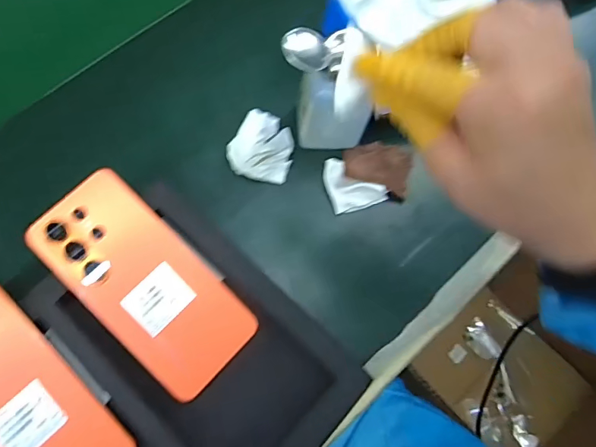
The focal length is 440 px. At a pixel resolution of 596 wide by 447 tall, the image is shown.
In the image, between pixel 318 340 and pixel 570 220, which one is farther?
pixel 318 340

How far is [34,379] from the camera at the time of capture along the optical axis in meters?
0.278

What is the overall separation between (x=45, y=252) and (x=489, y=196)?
278 mm

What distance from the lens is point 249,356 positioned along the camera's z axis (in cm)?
31.4

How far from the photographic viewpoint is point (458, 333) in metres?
1.064

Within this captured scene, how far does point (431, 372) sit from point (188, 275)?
2.979 ft

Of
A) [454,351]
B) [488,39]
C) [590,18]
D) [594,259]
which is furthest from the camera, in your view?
[454,351]

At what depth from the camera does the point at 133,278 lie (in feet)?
1.006

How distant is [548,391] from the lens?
985 millimetres

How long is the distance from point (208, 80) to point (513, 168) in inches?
12.17

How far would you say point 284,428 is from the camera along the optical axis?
297 mm

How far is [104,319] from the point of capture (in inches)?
11.58

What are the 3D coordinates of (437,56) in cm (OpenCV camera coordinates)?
(6.2, -7.5, 20.4)

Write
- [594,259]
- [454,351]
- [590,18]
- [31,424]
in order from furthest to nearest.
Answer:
[454,351] → [590,18] → [31,424] → [594,259]

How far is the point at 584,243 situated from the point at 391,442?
0.298m

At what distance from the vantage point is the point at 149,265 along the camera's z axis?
0.311 metres

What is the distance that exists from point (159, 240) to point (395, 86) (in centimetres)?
19.9

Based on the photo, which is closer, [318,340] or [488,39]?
[488,39]

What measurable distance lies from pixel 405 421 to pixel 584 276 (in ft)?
0.933

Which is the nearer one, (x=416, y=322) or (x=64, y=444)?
(x=64, y=444)

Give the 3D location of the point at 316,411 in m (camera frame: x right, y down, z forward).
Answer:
(0.011, 0.126, 0.299)

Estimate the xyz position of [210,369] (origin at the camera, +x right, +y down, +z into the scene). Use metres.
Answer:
(-0.063, 0.104, 0.308)

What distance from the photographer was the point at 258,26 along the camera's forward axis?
0.439 metres
